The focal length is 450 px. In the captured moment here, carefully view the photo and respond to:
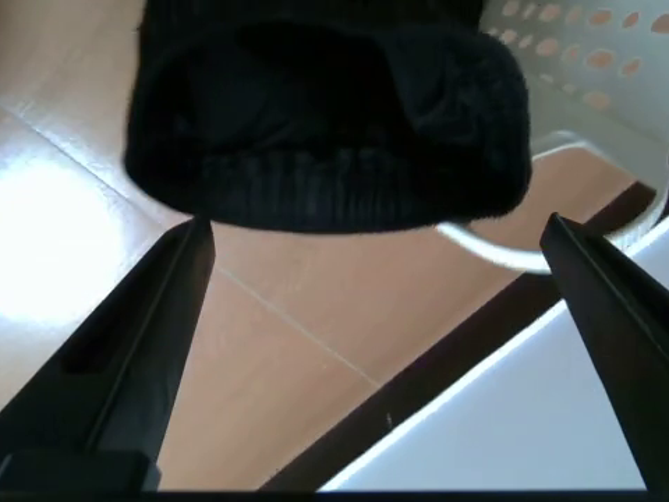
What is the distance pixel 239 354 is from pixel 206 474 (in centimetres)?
27.7

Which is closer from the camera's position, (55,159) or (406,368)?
(55,159)

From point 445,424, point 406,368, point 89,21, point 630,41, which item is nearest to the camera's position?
point 630,41

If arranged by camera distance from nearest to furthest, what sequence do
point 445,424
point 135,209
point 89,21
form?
point 89,21
point 135,209
point 445,424

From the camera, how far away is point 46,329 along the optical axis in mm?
657

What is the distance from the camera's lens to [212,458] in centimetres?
82.2

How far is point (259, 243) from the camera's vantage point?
65.0 centimetres

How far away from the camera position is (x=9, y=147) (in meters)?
0.544

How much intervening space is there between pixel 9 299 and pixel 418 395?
24.83 inches

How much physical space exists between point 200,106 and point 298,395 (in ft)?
2.078

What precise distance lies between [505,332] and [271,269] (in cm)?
38.7

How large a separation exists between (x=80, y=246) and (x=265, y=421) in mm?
424

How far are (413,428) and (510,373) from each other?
18.6cm

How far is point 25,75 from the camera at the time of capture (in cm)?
51.4

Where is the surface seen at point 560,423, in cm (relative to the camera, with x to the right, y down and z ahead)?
(30.1, 22.8, 59.2)

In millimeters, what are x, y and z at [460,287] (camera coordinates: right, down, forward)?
(209, 60, 745)

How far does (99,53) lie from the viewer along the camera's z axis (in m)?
0.515

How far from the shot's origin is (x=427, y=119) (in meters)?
0.258

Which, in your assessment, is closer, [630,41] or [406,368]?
[630,41]

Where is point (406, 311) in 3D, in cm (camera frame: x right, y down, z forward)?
(12.0, 9.9, 75.0)

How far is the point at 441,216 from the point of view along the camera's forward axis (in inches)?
9.89

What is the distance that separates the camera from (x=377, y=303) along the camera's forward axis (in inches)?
28.81

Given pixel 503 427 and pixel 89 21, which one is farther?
pixel 503 427
